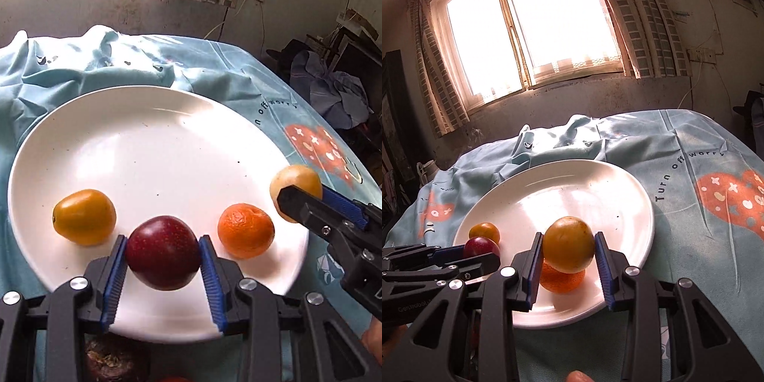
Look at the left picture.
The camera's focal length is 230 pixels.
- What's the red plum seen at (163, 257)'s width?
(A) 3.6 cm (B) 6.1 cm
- A
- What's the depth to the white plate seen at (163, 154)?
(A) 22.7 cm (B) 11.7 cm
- A
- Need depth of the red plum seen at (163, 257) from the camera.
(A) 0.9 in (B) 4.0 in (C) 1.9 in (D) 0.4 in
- B
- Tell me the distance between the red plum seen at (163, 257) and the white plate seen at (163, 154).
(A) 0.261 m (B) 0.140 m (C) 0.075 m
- B
